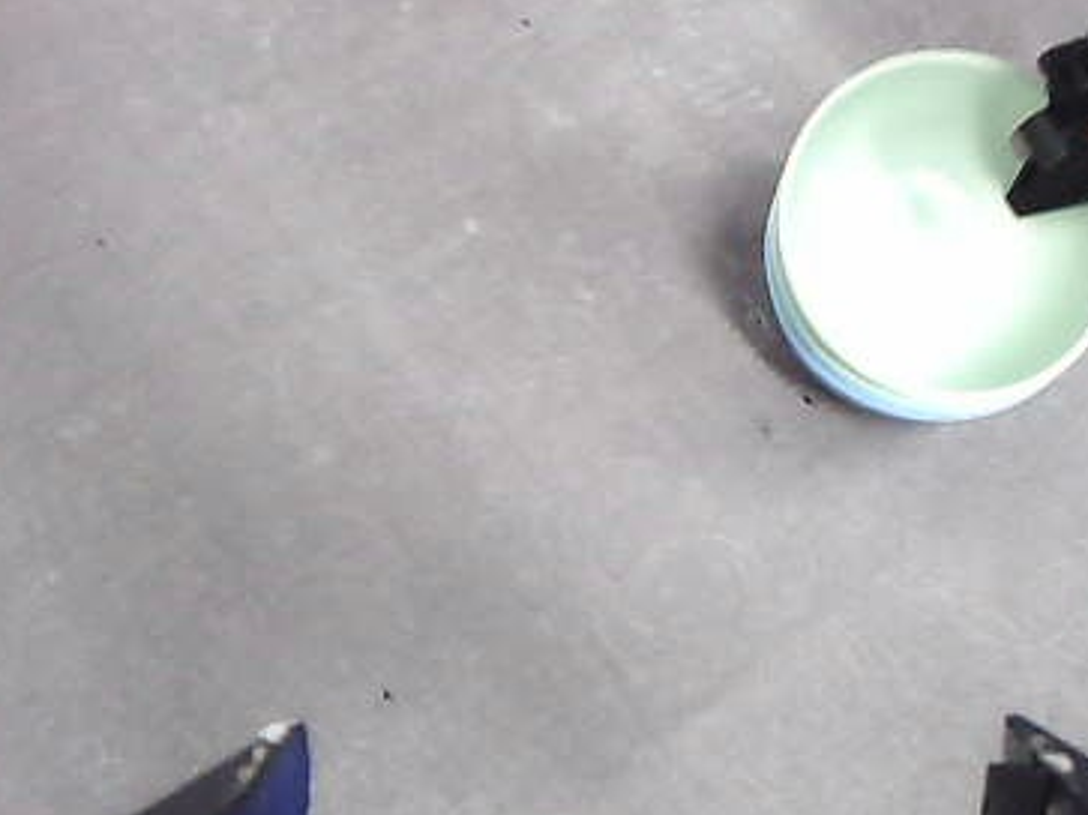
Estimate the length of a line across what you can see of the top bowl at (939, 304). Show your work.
Actual size ≈ 14.7 cm
Opposite edges: (834, 94), (1037, 391)
Apparent size = √((1037 - 834)² + (391 - 94)²) = 360 px
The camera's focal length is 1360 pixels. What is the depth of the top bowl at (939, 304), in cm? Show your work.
Depth = focal length × actual size / apparent size = 1360 × 14.7 / 360 = 55.5 cm
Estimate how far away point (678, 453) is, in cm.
57.2
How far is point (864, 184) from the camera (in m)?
0.586
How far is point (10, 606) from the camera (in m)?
0.518
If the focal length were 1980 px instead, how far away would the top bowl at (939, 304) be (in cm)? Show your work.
Depth = focal length × actual size / apparent size = 1980 × 14.7 / 360 = 80.8 cm
